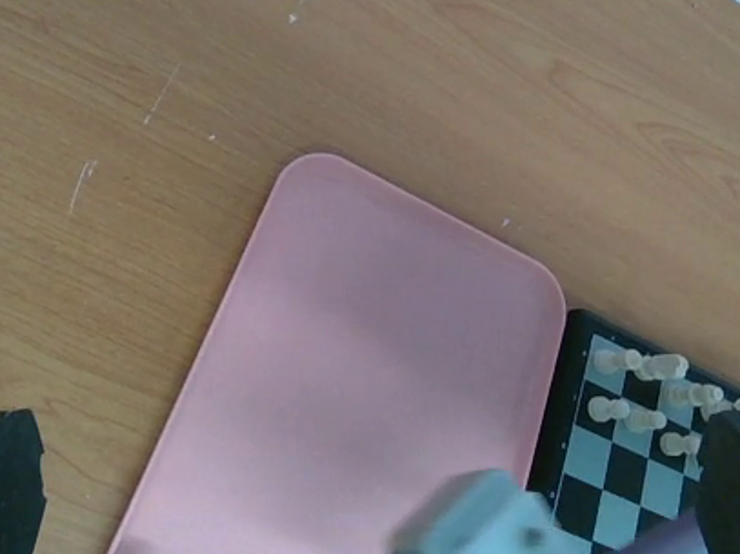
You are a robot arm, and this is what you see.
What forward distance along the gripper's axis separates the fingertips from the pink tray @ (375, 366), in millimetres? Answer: 282 mm
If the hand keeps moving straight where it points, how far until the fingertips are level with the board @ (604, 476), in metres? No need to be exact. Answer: 0.27 m
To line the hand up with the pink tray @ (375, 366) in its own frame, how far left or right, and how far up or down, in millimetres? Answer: 3 mm to the right, then 207 mm down
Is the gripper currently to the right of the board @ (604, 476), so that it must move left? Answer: no
